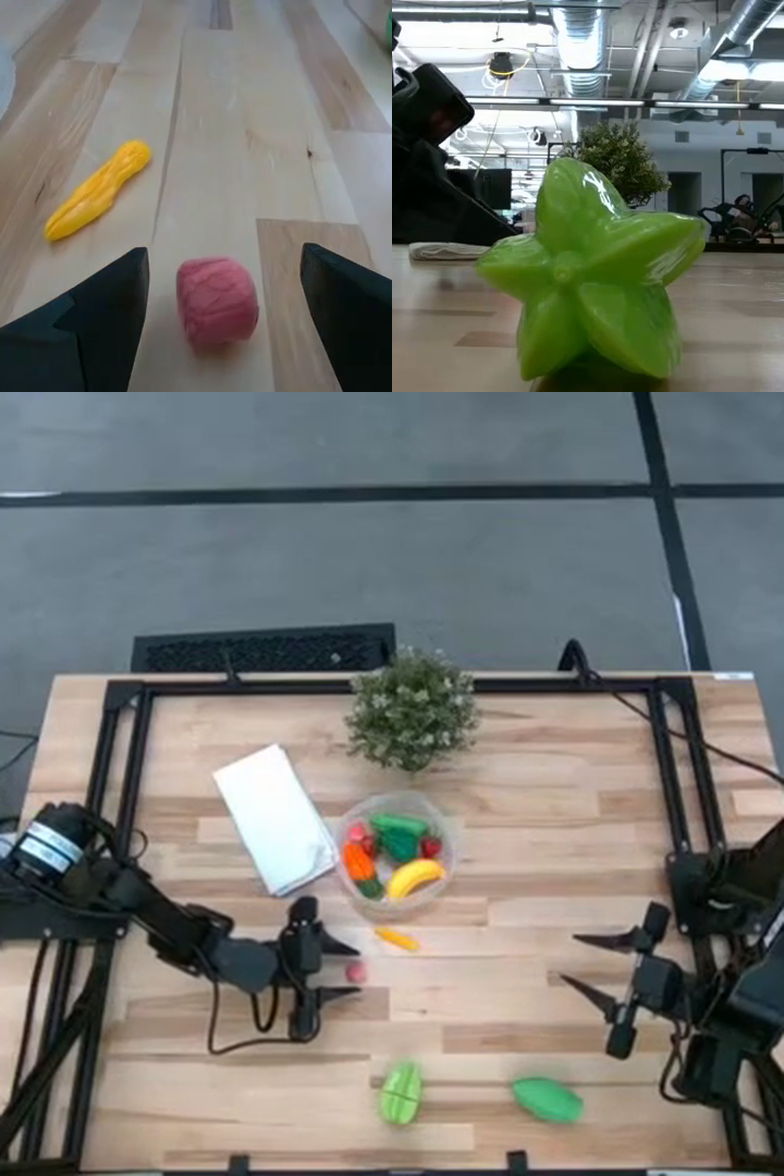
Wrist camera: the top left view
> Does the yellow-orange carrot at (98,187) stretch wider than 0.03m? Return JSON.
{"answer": false}
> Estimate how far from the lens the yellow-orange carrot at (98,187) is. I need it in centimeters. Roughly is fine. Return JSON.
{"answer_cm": 16}
